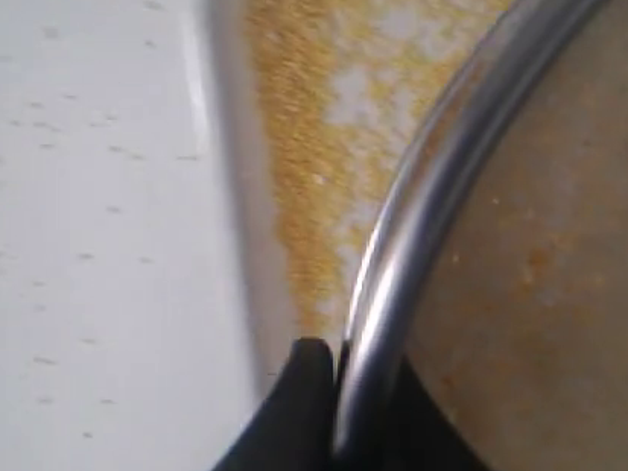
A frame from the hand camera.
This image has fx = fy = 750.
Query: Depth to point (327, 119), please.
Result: 7.7 inches
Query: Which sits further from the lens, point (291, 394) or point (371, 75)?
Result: point (371, 75)
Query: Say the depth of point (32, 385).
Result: 8.7 inches
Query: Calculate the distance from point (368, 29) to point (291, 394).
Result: 4.7 inches
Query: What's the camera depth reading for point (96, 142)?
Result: 8.1 inches
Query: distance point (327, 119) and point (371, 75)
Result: 0.6 inches
